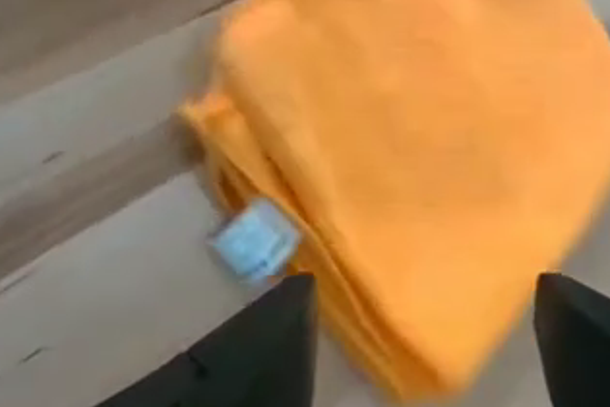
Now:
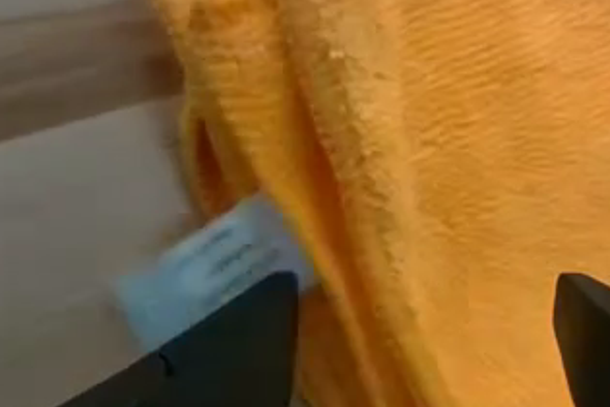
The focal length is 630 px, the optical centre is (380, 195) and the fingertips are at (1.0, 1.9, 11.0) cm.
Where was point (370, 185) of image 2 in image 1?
[310, 184]
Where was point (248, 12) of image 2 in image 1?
[230, 115]
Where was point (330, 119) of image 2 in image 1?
[281, 156]
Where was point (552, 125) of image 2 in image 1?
[408, 125]
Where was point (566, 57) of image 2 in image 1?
[408, 87]
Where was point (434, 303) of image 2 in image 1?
[361, 237]
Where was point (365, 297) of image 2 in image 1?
[326, 242]
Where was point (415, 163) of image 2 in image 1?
[331, 167]
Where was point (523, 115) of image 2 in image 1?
[388, 124]
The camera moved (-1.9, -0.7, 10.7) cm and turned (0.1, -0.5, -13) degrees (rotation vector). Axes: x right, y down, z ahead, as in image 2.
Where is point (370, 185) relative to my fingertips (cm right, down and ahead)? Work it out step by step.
Same point in image 1: (310, 184)
Lens distortion: small
With the camera's turn undone = (310, 184) rotated by (-0.1, 0.5, 13) degrees = (320, 170)
Shift in x = 320 − 370 = -50 px
Pixels from centre = 320 − 380 = -60 px
Depth = (focal length × move right − pixels from centre × move ahead) / shift = (630 × (-1.9) − (-60) × 10.7) / (-50) = (-1197 − (-642)) / (-50) = -555 / (-50) = 11.1 cm
Right of the camera = (x − centre x) × depth / focal length = (370 − 380) × 11.1 / 630 = -0.2 cm
Down from the camera = (y − centre y) × depth / focal length = (185 − 195) × 11.1 / 630 = -0.2 cm
From the fingertips = (right, down, depth) − fingertips = (-0.2, -0.2, 11.1) − (1.0, 1.9, 11.0) = (-1.2, -2.1, 0.1) cm
Would the fingertips close on that exact spot? no
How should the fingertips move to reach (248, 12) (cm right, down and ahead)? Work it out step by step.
Same point in image 1: (230, 115)
Lens distortion: small
With the camera's turn undone = (230, 115) rotated by (-0.1, 0.5, 13) degrees = (257, 85)
Shift in y = 85 − 12 = 73 px
Pixels from centre = 85 − 195 = -110 px
Depth = (focal length × move down − pixels from centre × move ahead) / shift = (630 × (-0.7) − (-110) × 10.7) / 73 = (-441 − (-1177)) / 73 = 736 / 73 = 10.1 cm
Right of the camera = (x − centre x) × depth / focal length = (248 − 380) × 10.1 / 630 = -2.1 cm
Down from the camera = (y − centre y) × depth / focal length = (12 − 195) × 10.1 / 630 = -2.9 cm
From the fingertips = (right, down, depth) − fingertips = (-2.1, -2.9, 10.1) − (1.0, 1.9, 11.0) = (-3.1, -4.8, -0.9) cm
Would the fingertips close on that exact spot? no
